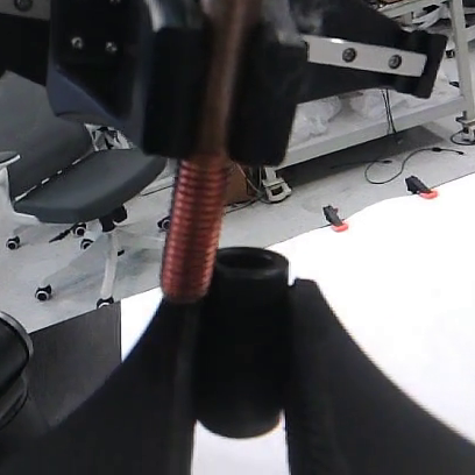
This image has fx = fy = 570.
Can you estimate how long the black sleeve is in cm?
about 3.6 centimeters

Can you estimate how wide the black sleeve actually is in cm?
about 1.7 centimeters

